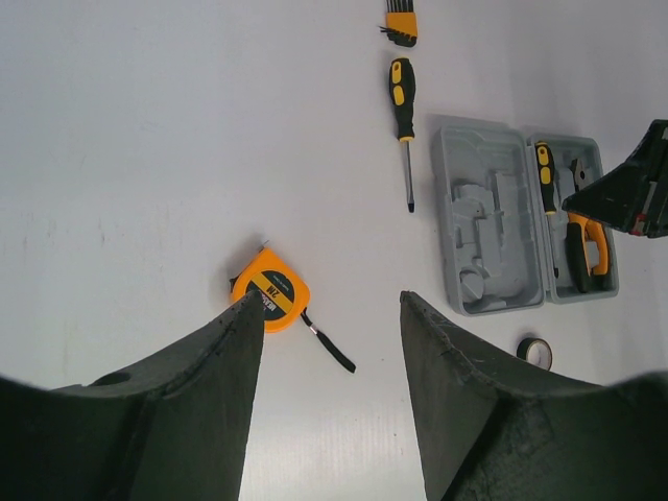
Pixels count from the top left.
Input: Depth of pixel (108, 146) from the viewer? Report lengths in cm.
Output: 31.5 cm
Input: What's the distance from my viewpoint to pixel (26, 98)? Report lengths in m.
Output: 0.298 m
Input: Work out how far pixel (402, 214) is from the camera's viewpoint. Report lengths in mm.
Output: 413 mm
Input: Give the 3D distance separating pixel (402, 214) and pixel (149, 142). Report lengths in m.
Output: 0.240 m
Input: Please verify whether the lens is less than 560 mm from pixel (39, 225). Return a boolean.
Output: True
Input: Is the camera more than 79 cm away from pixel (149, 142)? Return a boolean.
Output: False
